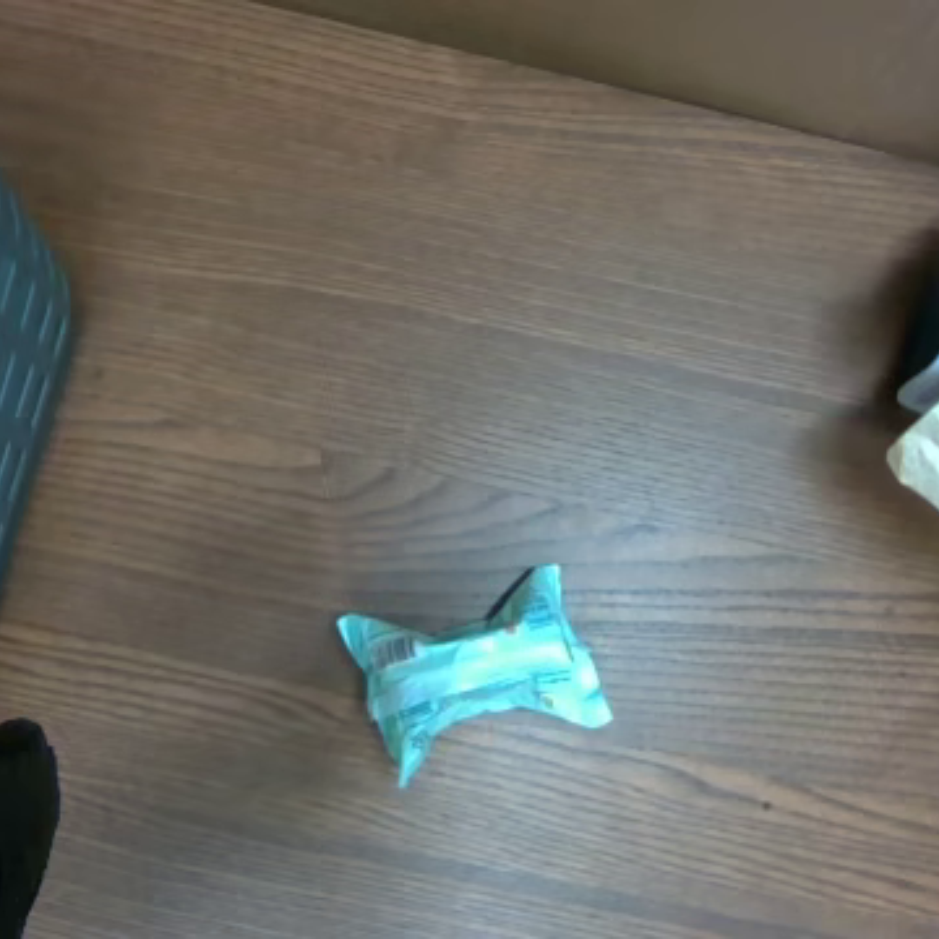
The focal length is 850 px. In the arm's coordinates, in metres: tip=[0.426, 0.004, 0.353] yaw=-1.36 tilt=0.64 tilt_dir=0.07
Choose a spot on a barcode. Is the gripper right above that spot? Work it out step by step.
Barcode: pixel (392, 653)
Where the gripper would land: (421, 658)
Gap right in the image ≈ -0.013 m
Gap up in the image ≈ 0.002 m
Image right, in the arm's axes = (cos(yaw), sin(yaw)) = (cos(-1.36), sin(-1.36)) = (0.209, -0.978)
Image up, in the arm's axes = (-sin(yaw), cos(yaw)) = (0.978, 0.209)
Move = gap right · image right + gap up · image up = -0.013 · (0.209, -0.978) + 0.002 · (0.978, 0.209) = (-0.001, 0.013) m
New position = tip + move = (0.426, 0.004) + (-0.001, 0.013) = (0.425, 0.017) m
Length of the move = √((-0.001)² + 0.013²) = 0.013 m
Lined up (within 0.02 m)? 0.013 < 0.02, so yes
